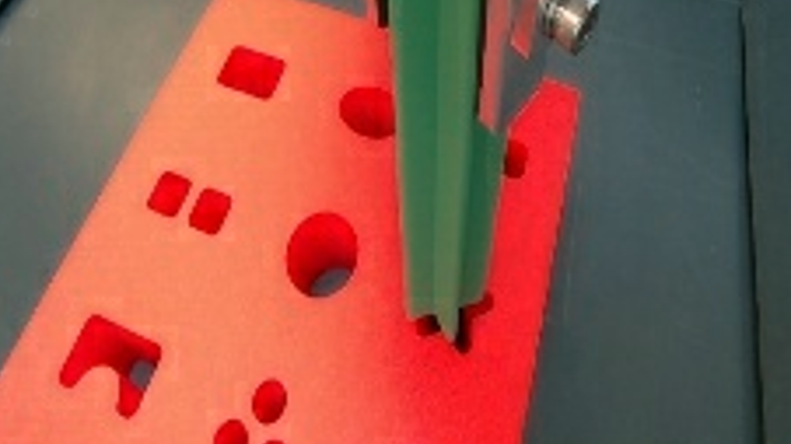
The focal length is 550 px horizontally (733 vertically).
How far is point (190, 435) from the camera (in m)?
0.234
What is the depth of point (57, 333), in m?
0.254
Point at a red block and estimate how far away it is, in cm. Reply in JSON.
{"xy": [239, 400], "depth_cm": 24.1}
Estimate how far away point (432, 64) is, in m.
0.147
